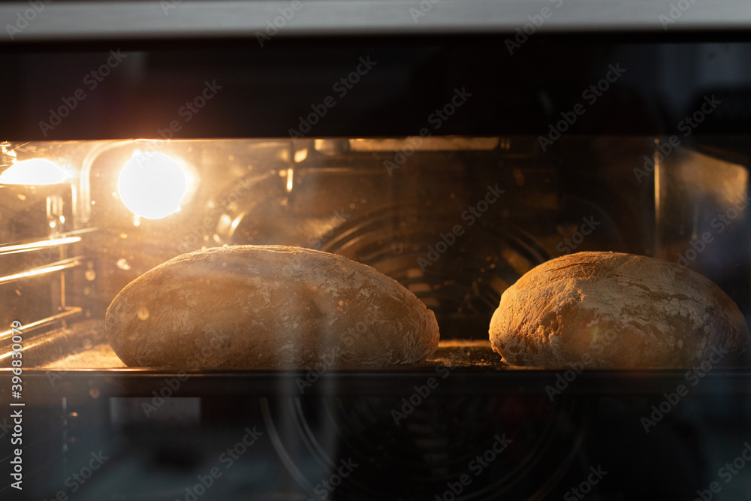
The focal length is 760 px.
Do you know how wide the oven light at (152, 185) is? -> I'd say 0.052m.
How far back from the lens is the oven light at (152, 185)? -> Its depth is about 0.603m.
